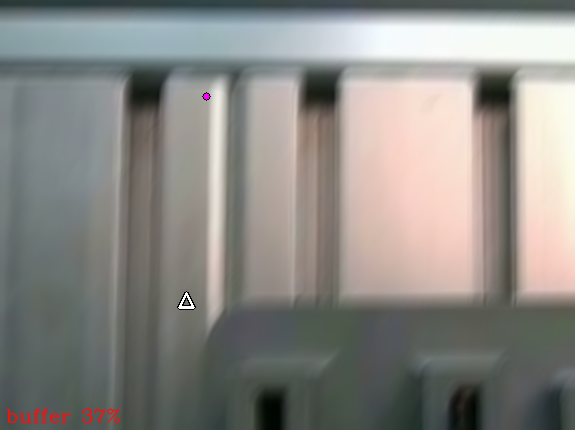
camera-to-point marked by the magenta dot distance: 19.0 centimetres.
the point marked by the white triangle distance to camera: 18.1 centimetres.
